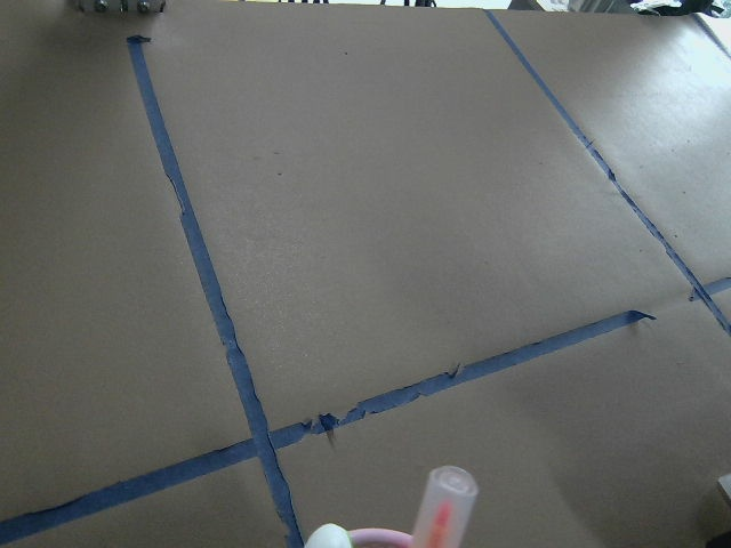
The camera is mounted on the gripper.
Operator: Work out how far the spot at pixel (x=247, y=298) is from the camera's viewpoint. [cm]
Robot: 33.3
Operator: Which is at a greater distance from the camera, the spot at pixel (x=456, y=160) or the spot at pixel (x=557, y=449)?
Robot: spot at pixel (x=456, y=160)
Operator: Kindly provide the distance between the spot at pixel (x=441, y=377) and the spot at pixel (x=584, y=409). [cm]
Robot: 10.3
